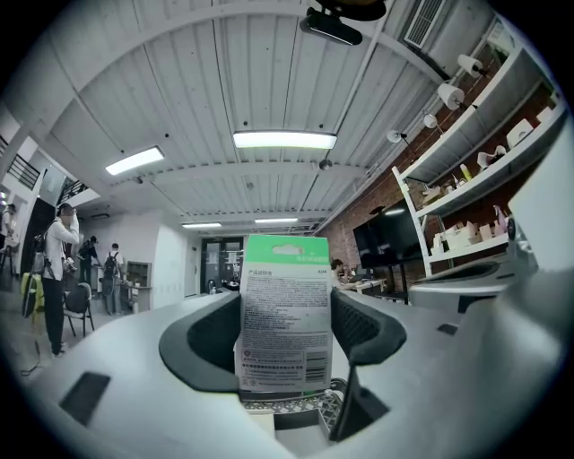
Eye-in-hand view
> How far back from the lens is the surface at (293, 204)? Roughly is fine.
approximately 384 cm
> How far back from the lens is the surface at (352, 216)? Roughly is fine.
approximately 308 cm
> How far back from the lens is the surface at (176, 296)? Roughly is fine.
approximately 320 cm
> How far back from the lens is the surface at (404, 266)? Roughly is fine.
approximately 161 cm
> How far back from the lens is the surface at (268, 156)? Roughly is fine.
approximately 209 cm
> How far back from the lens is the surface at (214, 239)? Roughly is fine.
approximately 448 cm
